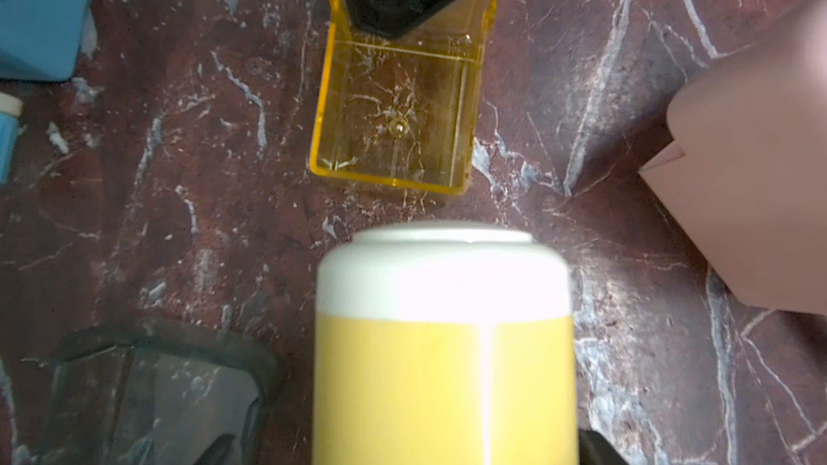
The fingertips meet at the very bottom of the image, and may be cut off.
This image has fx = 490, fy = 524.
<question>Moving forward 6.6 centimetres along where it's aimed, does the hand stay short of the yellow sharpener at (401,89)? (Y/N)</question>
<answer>Y</answer>
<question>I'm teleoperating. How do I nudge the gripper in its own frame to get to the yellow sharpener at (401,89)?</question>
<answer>left 0.2 centimetres, up 3.7 centimetres, forward 10.0 centimetres</answer>
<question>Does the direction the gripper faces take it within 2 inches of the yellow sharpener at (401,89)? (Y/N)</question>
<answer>Y</answer>
